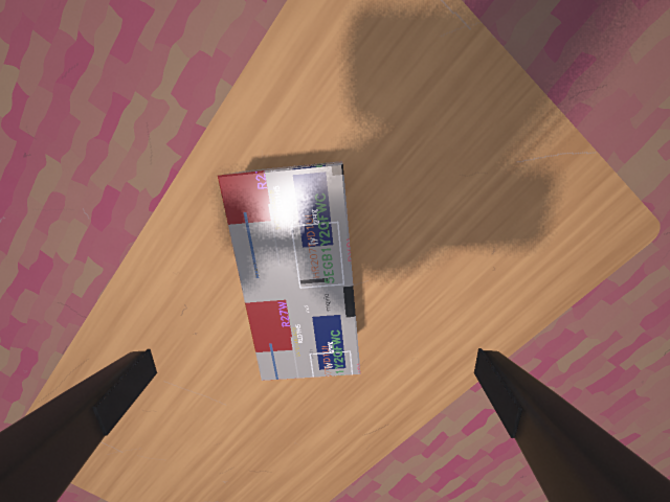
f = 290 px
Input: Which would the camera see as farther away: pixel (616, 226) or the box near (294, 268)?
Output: pixel (616, 226)
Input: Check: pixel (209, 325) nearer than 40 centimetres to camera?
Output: yes
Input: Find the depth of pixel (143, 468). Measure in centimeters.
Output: 22.9 centimetres
